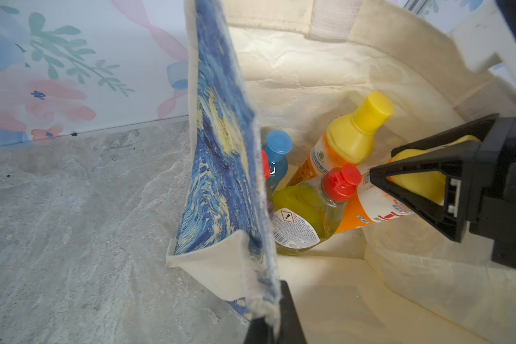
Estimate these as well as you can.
The gripper must shift which way to line up with the green bottle at x=302, y=201, left or right?
Answer:
right
How far forward must the end effector still travel before its fingertips come level with the green bottle at x=302, y=201? Report lengths in mm. Just the number.
Answer:
125
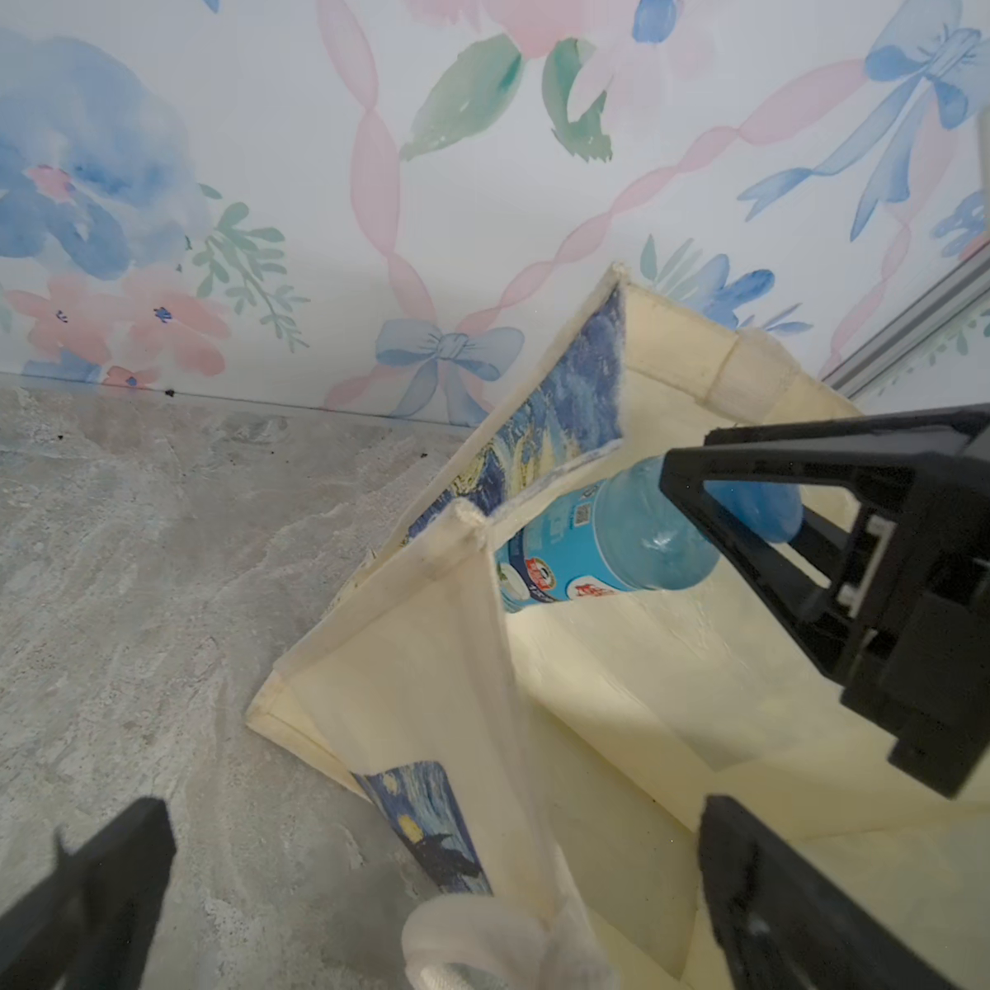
The gripper must shift which way to line up with the blue bottle at x=607, y=535, left or right?
Answer:
right
How far forward must the end effector still travel before its fingertips come level with the blue bottle at x=607, y=535? Report lengths in mm. Just the number.
Answer:
131
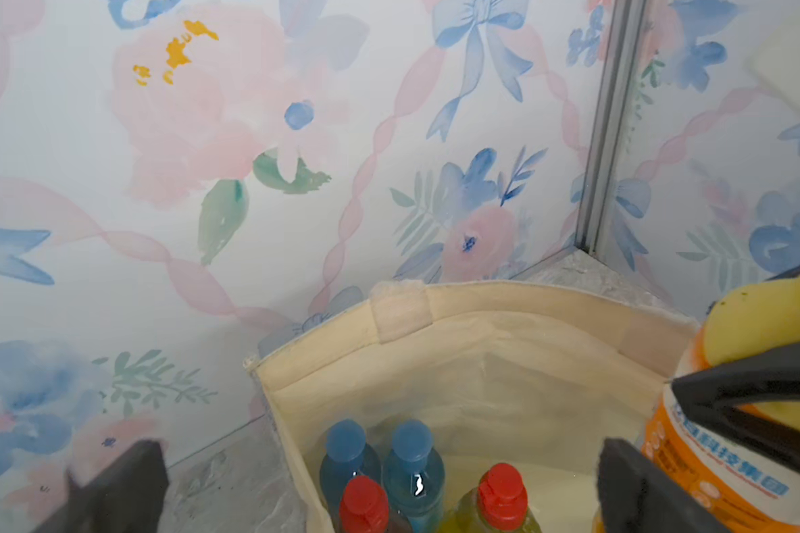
The gripper must shift which way to line up with the orange dish soap bottle at x=726, y=479, left or right?
Answer:
right
How far forward must the end effector still travel before its fingertips come level with the orange dish soap bottle at x=726, y=479? Report lengths in mm. Just the number.
Answer:
39
